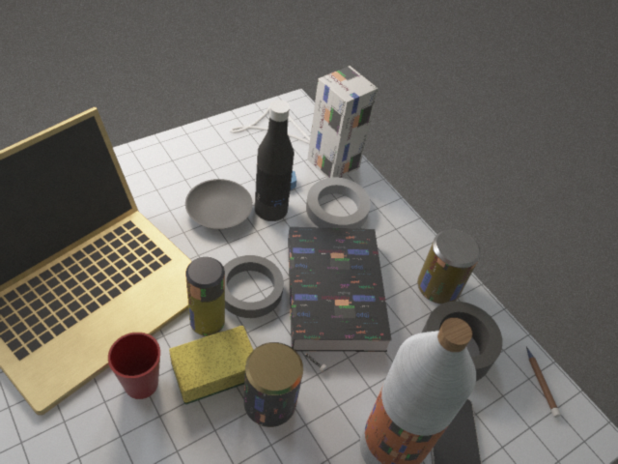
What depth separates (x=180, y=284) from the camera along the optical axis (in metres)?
0.955

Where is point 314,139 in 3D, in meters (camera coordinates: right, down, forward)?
(0.010, -0.170, 1.129)

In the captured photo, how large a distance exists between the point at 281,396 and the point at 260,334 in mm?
176

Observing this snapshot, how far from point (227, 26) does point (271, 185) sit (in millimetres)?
1970

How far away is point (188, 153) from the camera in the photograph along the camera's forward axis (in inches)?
45.61

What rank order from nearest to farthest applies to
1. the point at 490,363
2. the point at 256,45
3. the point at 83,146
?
the point at 490,363, the point at 83,146, the point at 256,45

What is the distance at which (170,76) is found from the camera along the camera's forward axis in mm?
2484

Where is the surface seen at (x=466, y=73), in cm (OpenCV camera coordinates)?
(70.0, -70.0, 271.1)

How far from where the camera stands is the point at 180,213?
1063 mm

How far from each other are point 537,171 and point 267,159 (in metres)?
1.678

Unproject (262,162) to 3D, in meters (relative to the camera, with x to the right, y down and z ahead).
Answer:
(-0.075, -0.110, 0.974)

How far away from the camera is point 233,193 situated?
3.584ft

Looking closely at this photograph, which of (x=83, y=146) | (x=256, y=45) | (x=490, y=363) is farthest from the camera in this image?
(x=256, y=45)

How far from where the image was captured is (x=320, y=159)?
3.752 feet

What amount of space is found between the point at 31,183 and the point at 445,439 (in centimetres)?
69.8

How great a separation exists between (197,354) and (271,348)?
0.410 ft

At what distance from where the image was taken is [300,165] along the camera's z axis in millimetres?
1168

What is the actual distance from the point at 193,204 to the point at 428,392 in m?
0.583

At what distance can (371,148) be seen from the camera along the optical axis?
7.659ft

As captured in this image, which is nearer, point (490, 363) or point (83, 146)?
point (490, 363)

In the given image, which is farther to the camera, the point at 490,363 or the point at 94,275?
the point at 94,275

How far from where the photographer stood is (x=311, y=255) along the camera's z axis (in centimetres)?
98.9

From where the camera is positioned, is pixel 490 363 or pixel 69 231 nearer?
pixel 490 363
